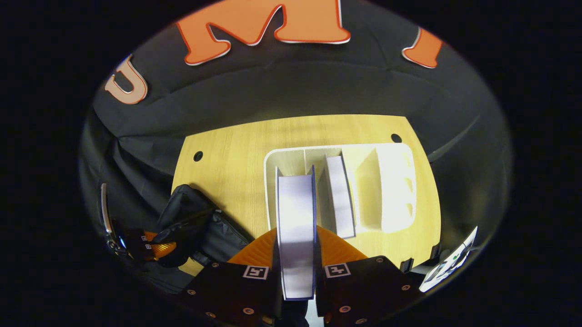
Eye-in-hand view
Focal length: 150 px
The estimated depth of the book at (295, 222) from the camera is 12.7 cm.
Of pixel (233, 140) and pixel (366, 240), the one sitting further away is pixel (233, 140).
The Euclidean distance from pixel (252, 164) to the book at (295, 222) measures 41.4 cm.
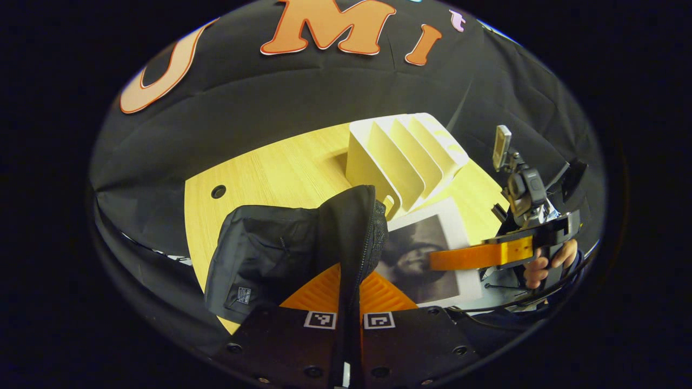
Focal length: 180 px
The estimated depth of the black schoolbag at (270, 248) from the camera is 31.7 cm.
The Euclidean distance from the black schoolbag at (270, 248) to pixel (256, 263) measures 4.8 cm.
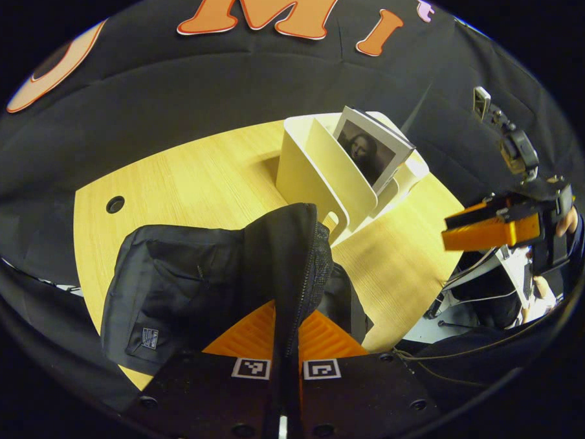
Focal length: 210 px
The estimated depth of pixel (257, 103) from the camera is 52.6 cm.
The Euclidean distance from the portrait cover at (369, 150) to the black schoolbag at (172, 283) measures 46.5 cm.
